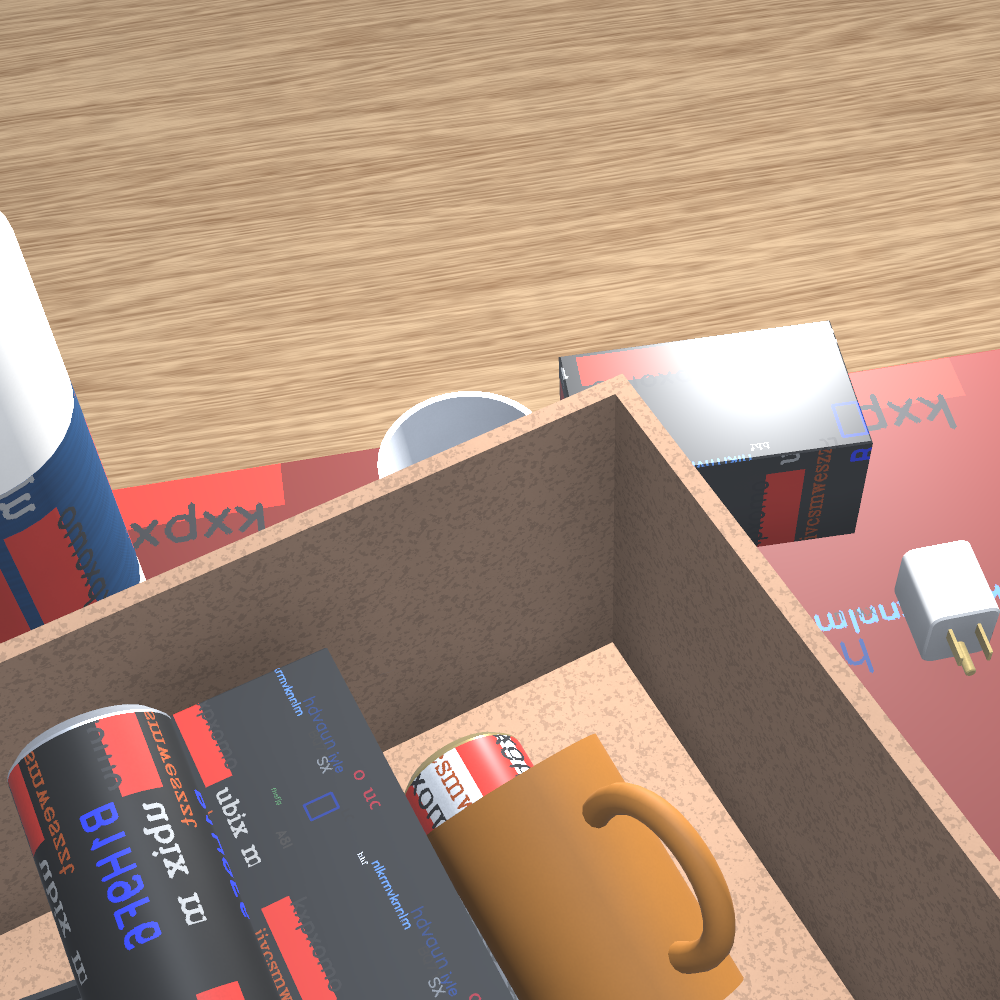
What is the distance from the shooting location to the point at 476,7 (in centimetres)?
214.3

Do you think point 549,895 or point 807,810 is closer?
point 549,895

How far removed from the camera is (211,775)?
1.850ft

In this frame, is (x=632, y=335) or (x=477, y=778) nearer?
(x=477, y=778)

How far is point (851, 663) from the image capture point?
2.400 ft

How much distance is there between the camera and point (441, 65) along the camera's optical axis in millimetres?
2076

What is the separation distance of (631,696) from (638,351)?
0.15 metres

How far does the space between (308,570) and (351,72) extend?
5.201 feet

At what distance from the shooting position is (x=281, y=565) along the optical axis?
0.58 meters

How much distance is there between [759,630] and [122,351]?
1350 millimetres

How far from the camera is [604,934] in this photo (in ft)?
1.73

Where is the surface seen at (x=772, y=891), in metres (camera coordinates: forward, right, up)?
(0.667, 0.108, -0.155)

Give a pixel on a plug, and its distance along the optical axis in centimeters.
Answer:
(947, 603), 70.7 centimeters

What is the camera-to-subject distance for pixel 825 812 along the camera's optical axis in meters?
0.59

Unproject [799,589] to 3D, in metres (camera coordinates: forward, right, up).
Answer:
(0.756, 0.134, -0.040)

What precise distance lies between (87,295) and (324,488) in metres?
1.15

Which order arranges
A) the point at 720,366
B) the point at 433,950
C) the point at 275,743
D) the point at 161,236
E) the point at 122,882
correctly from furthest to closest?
the point at 161,236
the point at 720,366
the point at 275,743
the point at 433,950
the point at 122,882

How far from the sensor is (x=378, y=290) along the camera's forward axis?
184.9 centimetres
